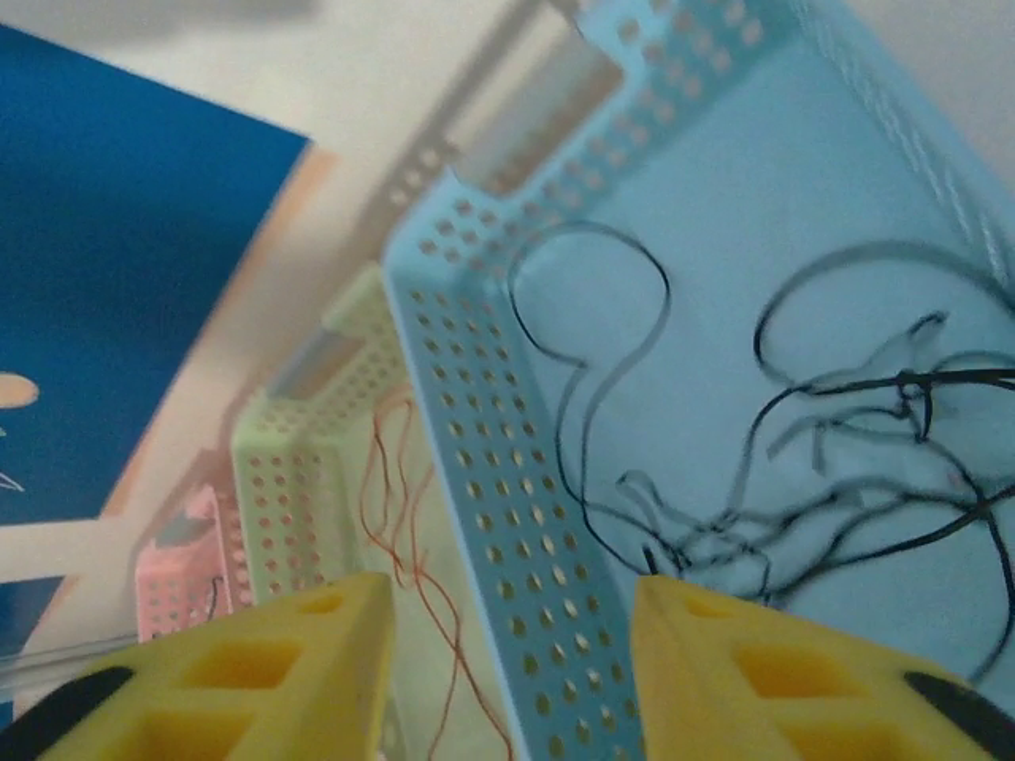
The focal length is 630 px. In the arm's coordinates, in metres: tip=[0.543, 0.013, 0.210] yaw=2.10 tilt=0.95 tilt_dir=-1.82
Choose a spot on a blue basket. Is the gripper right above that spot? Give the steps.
Blue basket: at (763, 141)
Where the gripper would land: (874, 527)
Error right in the picture ≈ -0.030 m
Error up in the picture ≈ 0.158 m
Picture right, in the arm's axes = (cos(yaw), sin(yaw)) = (cos(2.10), sin(2.10)) = (-0.505, 0.863)
Picture up, in the arm's axes = (-sin(yaw), cos(yaw)) = (-0.863, -0.505)
Move = error right · picture right + error up · picture up = -0.030 · (-0.505, 0.863) + 0.158 · (-0.863, -0.505) = (-0.121, -0.106) m
Goal = tip + move = (0.543, 0.013) + (-0.121, -0.106) = (0.422, -0.093) m
Distance to move = √((-0.121)² + (-0.106)²) = 0.161 m
Lined up (within 0.02 m)? 0.161 ≥ 0.02, so no
